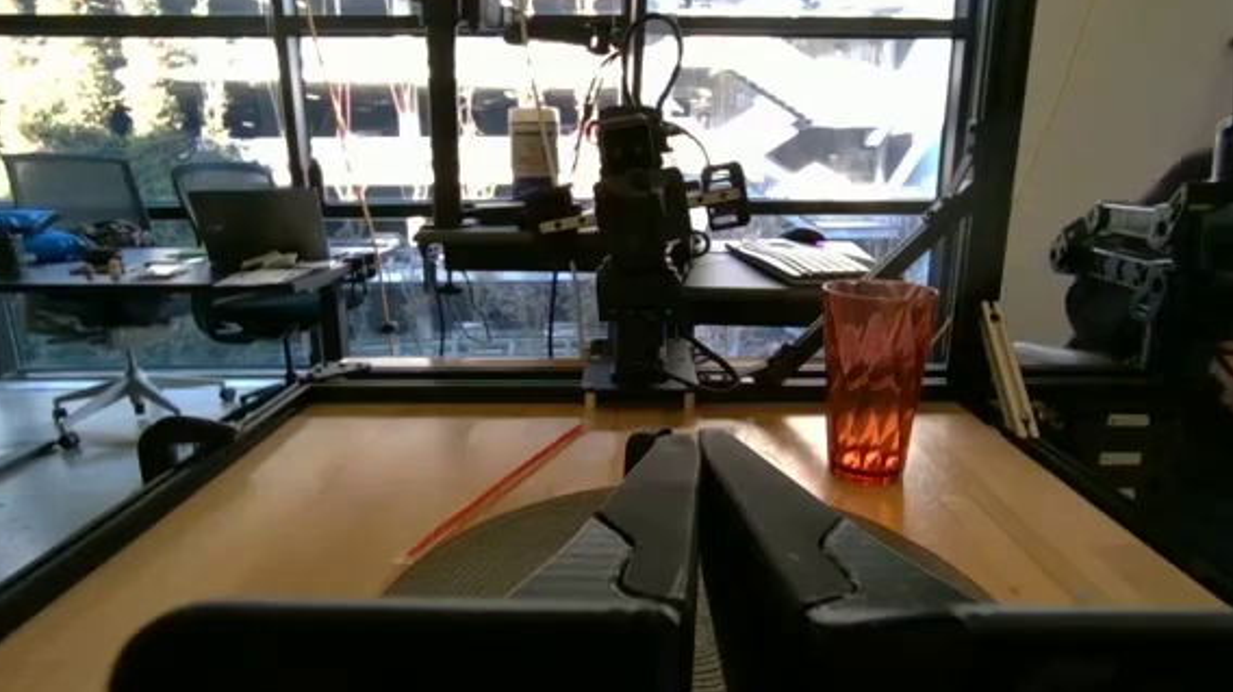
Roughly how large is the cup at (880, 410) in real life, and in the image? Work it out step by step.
Actual size ~ 17.6 cm
Edges: (880, 280), (880, 484)
Size in the image = 484 - 280 = 204 px
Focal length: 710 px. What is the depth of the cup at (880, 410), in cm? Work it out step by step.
Distance = focal length * actual size / size in the image = 710 * 17.6 / 204 = 61.3 cm
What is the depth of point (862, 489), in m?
0.58
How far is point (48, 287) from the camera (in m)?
2.42
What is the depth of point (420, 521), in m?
0.53
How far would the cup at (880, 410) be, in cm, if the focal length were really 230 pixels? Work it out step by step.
Distance = focal length * actual size / size in the image = 230 * 17.6 / 204 = 19.8 cm
